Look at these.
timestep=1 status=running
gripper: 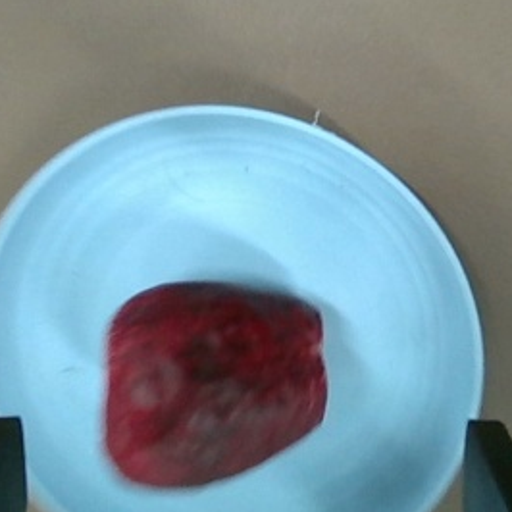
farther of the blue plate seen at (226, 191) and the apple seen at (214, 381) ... The blue plate
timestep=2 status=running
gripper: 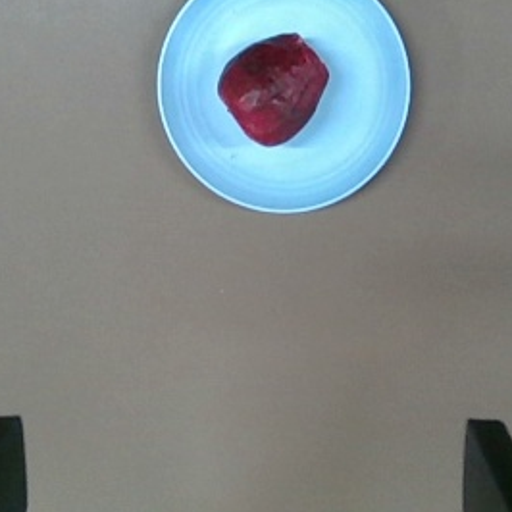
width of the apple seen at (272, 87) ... 0.076 meters
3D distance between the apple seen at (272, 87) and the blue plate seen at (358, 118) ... 0.094 meters
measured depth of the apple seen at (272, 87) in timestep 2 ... 0.538 meters
